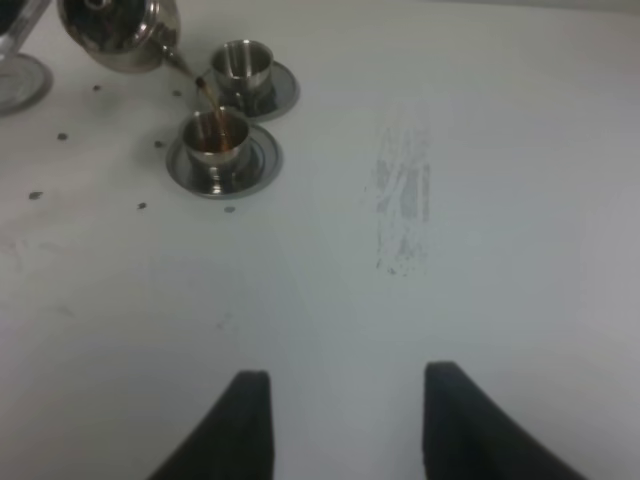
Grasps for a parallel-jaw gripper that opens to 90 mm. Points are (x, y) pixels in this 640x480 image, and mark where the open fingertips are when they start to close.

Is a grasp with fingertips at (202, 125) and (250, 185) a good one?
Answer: Yes

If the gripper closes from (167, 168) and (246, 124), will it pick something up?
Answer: Yes

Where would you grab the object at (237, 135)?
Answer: [[171, 168], [269, 150]]

